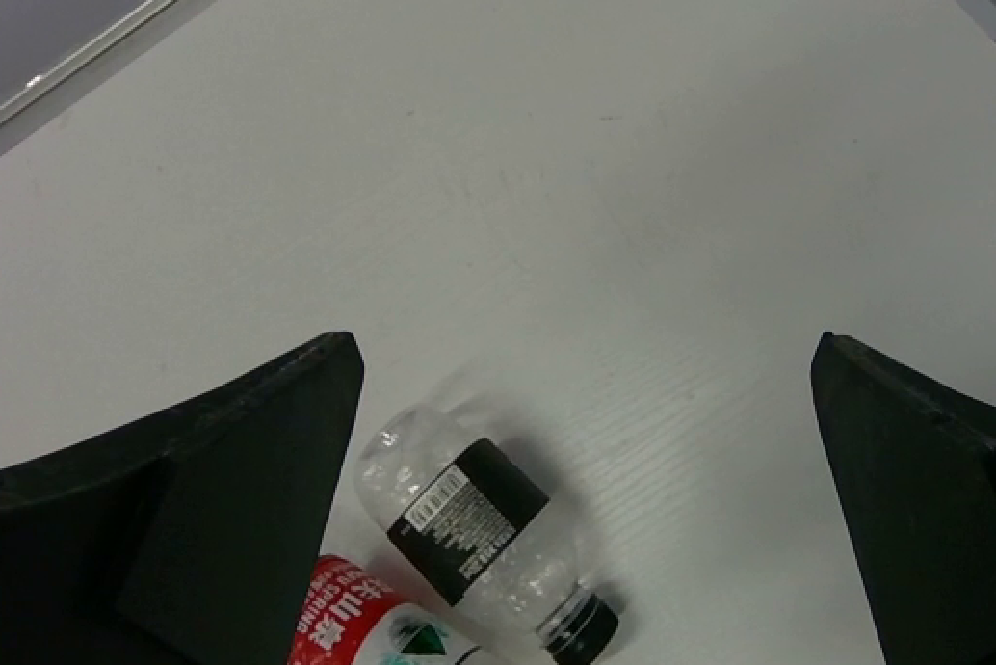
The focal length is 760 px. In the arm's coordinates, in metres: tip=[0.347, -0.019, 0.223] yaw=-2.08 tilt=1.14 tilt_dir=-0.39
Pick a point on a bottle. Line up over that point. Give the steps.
Bottle: pixel (486, 536)
Where the gripper would land: (711, 409)
Offset right in the image ≈ -0.090 m
Offset up in the image ≈ -0.054 m
Image right, in the arm's axes = (cos(yaw), sin(yaw)) = (cos(-2.08), sin(-2.08)) = (-0.487, -0.873)
Image up, in the arm's axes = (-sin(yaw), cos(yaw)) = (0.873, -0.487)
Move = offset right × image right + offset up × image up = -0.090 × (-0.487, -0.873) + (-0.054) × (0.873, -0.487) = (-0.003, 0.105) m
New position = tip + move = (0.347, -0.019) + (-0.003, 0.105) = (0.344, 0.086) m
Length of the move = √((-0.003)² + 0.105²) = 0.105 m
Already lined up (within 0.02 m)? 0.105 ≥ 0.02, so no
